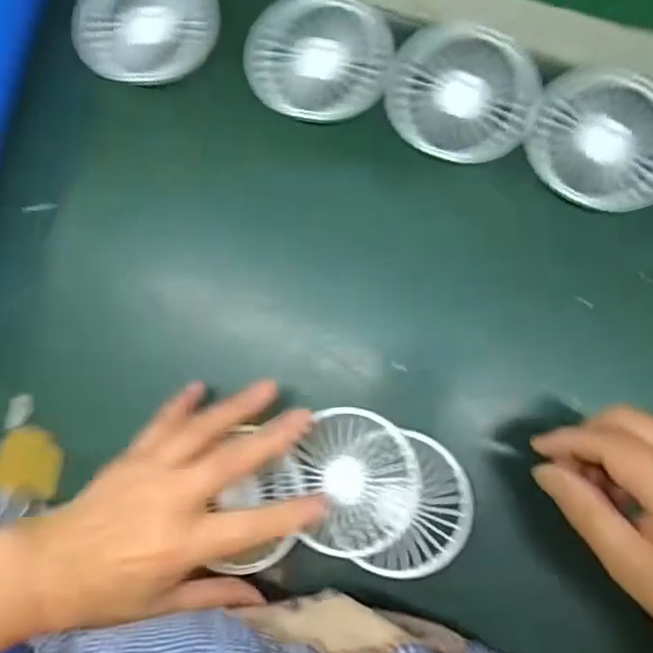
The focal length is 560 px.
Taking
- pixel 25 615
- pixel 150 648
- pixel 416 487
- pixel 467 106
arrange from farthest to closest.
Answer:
1. pixel 467 106
2. pixel 416 487
3. pixel 25 615
4. pixel 150 648

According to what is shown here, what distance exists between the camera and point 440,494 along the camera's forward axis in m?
0.344

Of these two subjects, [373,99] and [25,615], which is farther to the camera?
[373,99]

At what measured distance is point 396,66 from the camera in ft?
1.239

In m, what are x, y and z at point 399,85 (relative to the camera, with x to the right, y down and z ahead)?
(0.049, -0.161, 0.375)

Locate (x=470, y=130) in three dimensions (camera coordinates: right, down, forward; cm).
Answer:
(9.5, -12.9, 37.1)

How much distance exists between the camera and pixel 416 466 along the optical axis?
339 mm

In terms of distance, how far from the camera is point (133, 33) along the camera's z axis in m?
0.396

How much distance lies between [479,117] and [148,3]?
0.806ft

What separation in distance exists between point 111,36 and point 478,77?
0.841 feet

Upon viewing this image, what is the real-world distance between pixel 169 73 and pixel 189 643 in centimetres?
36.3

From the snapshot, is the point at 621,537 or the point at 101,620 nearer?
the point at 621,537

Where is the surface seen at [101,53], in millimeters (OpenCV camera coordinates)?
(-159, -193, 396)

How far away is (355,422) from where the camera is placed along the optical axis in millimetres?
350

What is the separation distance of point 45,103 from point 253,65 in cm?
17.2

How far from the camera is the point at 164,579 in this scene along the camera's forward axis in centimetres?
30.3

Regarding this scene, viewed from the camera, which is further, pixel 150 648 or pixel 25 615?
pixel 25 615

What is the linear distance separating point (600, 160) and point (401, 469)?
0.749 feet

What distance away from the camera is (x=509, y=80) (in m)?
0.364

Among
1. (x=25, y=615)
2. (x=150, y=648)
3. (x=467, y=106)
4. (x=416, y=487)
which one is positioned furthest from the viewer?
(x=467, y=106)

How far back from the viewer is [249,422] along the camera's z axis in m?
0.329

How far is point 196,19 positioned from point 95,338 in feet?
1.020

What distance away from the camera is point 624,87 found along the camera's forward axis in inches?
13.94
